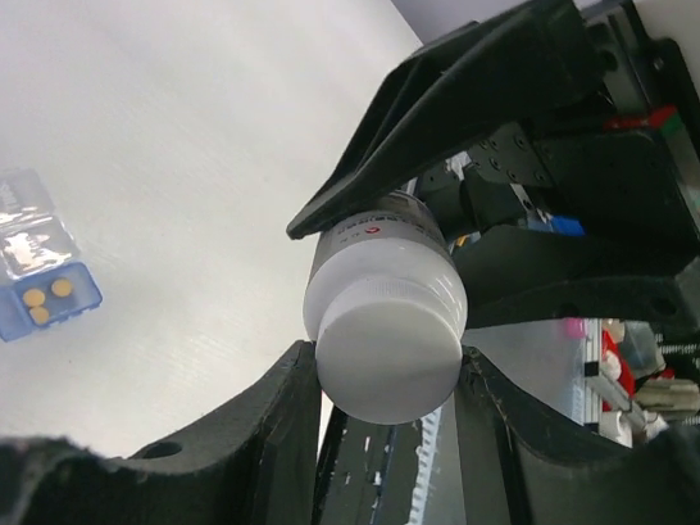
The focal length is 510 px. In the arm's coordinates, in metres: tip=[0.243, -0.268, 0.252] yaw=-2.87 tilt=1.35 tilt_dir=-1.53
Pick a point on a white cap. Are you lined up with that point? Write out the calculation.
White cap: pixel (387, 345)
Where the gripper would land, going straight down: (101, 420)
Gap right in the image ≈ -0.015 m, after correcting for the viewing angle (in raw pixels, the point is right of the landing spot)
Gap up in the image ≈ -0.004 m
Image right, in the arm's axes = (cos(yaw), sin(yaw)) = (cos(-2.87), sin(-2.87)) = (-0.963, -0.268)
Image up, in the arm's axes = (-sin(yaw), cos(yaw)) = (0.268, -0.963)
Move = gap right × image right + gap up × image up = -0.015 × (-0.963, -0.268) + (-0.004) × (0.268, -0.963) = (0.013, 0.008) m
Target = tip + move = (0.243, -0.268) + (0.013, 0.008) = (0.256, -0.260) m
Distance to move = √(0.013² + 0.008²) = 0.015 m
Lined up (within 0.02 m)? 0.015 < 0.02, so yes
